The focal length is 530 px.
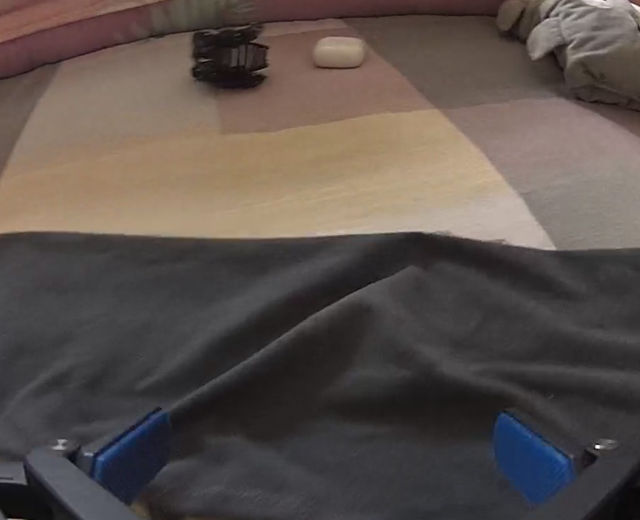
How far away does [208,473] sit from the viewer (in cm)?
18.0

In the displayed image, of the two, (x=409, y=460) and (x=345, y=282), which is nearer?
(x=409, y=460)

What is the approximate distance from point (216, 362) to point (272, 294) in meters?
0.043

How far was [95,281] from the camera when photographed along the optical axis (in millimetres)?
255

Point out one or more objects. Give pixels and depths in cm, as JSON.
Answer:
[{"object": "bed", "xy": [268, 165], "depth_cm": 34.2}]

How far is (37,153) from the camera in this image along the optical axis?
1.220 feet

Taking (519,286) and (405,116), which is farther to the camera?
(405,116)

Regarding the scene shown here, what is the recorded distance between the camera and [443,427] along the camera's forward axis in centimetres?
19.2

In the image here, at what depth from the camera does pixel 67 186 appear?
13.08 inches

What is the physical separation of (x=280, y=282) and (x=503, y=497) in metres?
0.138

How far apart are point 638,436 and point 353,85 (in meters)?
0.357

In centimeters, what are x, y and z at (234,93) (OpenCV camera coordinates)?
(-7.4, -14.4, 43.4)

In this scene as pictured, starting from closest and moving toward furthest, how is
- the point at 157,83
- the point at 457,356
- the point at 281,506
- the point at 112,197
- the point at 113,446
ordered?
the point at 113,446, the point at 281,506, the point at 457,356, the point at 112,197, the point at 157,83

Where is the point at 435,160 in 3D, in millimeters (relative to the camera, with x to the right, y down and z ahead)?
(77, -67, 343)

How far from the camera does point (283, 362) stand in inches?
8.47

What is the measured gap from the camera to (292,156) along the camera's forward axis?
0.352m

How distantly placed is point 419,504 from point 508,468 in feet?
0.171

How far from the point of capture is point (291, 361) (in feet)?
0.706
